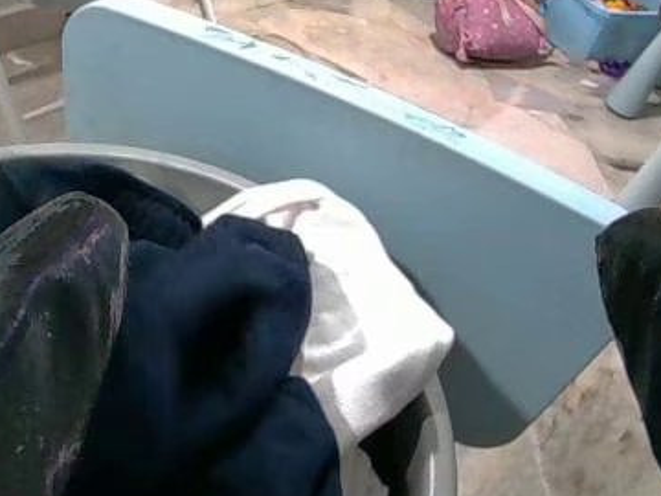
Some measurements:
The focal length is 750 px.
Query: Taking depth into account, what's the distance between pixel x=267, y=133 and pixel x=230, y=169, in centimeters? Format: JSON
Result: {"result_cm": 4.1}
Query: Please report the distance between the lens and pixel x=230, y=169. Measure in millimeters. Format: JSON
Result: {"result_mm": 477}
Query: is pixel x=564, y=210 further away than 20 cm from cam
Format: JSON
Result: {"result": true}
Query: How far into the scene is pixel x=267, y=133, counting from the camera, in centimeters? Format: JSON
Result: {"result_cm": 45.3}
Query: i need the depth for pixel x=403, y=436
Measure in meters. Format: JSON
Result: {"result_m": 0.351}
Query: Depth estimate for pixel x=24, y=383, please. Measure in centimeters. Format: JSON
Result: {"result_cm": 7.0}
